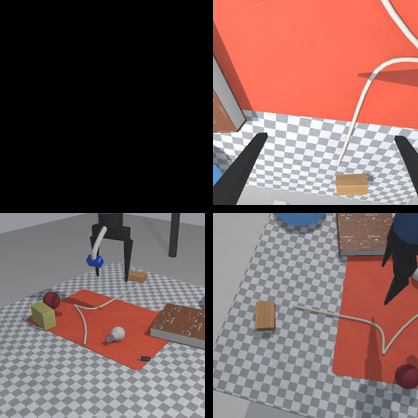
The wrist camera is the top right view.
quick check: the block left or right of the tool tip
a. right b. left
a
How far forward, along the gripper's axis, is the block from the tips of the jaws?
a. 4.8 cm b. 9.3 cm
b
